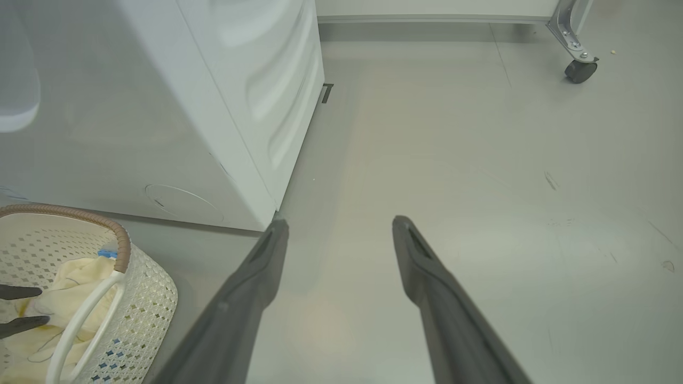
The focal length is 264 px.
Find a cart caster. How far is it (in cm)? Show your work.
Pixel: (579, 70)
Opposite edges: (565, 71), (593, 72)
Span in pixels = √((593 - 565)² + (72 - 71)²) = 28 px
Real span ≈ 6.0 cm
Depth = focal length × real span / span in pixels = 264 × 6.0 / 28 = 56.6 cm
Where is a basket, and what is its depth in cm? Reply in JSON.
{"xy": [144, 304], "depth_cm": 29.9}
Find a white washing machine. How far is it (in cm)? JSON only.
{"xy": [255, 80], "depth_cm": 32.2}
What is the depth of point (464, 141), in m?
0.516
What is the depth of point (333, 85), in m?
0.654
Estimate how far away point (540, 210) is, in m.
0.415
